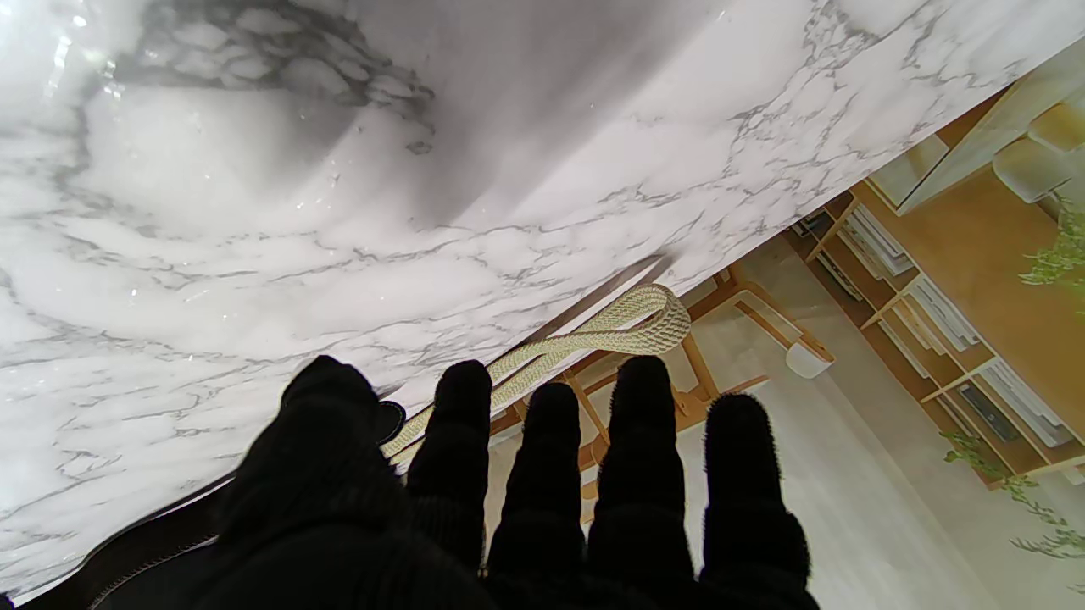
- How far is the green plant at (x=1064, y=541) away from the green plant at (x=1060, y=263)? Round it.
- 0.33 m.
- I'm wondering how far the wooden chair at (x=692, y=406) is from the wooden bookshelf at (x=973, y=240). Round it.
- 0.42 m.
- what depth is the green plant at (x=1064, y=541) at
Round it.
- 0.49 m.
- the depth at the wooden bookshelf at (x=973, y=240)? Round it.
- 0.59 m.
